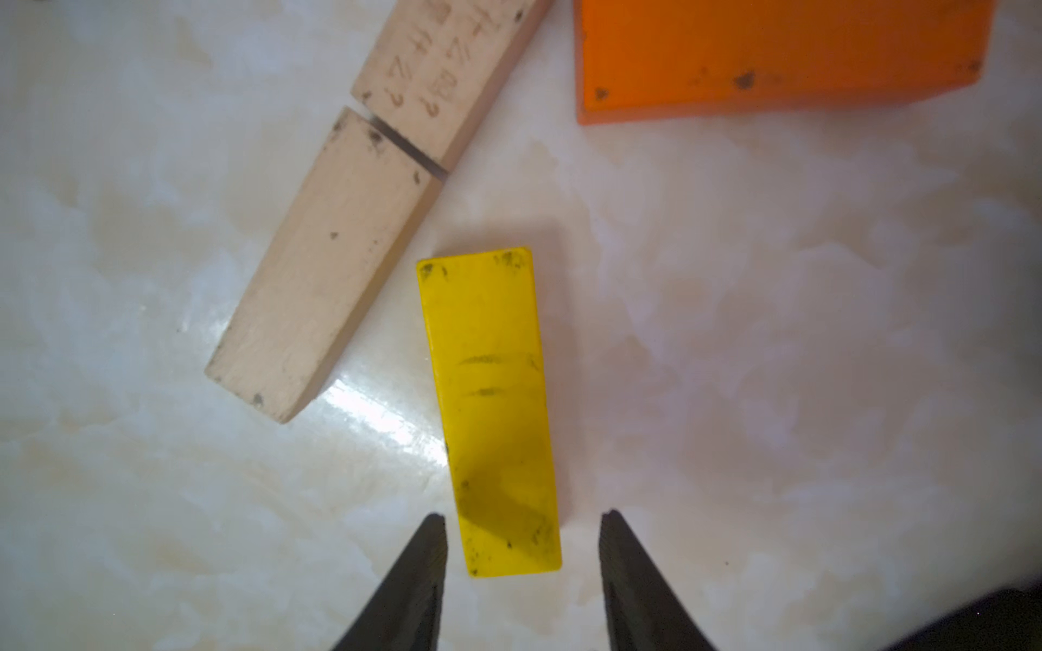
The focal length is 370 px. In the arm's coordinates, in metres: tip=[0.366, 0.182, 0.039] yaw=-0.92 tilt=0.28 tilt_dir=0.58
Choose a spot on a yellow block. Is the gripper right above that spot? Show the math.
Yellow block: at (487, 395)
Going straight down, the gripper lands at: (518, 522)
Offset right in the picture ≈ -0.008 m
Offset up in the picture ≈ 0.035 m
Picture right, in the arm's axes = (cos(yaw), sin(yaw)) = (cos(-0.92), sin(-0.92)) = (0.606, -0.796)
Picture up, in the arm's axes = (-sin(yaw), cos(yaw)) = (0.796, 0.606)
Move = offset right × picture right + offset up × picture up = -0.008 × (0.606, -0.796) + 0.035 × (0.796, 0.606) = (0.023, 0.028) m
Target = tip + move = (0.366, 0.182) + (0.023, 0.028) = (0.389, 0.210) m
Length of the move = √(0.023² + 0.028²) = 0.036 m
Lined up (within 0.02 m)? 0.036 ≥ 0.02, so no
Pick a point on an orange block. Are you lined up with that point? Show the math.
Orange block: at (777, 50)
Going straight down, the gripper lands at: (518, 522)
Offset right in the picture ≈ 0.058 m
Offset up in the picture ≈ 0.109 m
Picture right, in the arm's axes = (cos(yaw), sin(yaw)) = (cos(-0.92), sin(-0.92)) = (0.606, -0.796)
Picture up, in the arm's axes = (-sin(yaw), cos(yaw)) = (0.796, 0.606)
Move = offset right × picture right + offset up × picture up = 0.058 × (0.606, -0.796) + 0.109 × (0.796, 0.606) = (0.122, 0.020) m
Target = tip + move = (0.366, 0.182) + (0.122, 0.020) = (0.488, 0.202) m
Length of the move = √(0.122² + 0.020²) = 0.124 m
Lined up (within 0.02 m)? 0.124 ≥ 0.02, so no
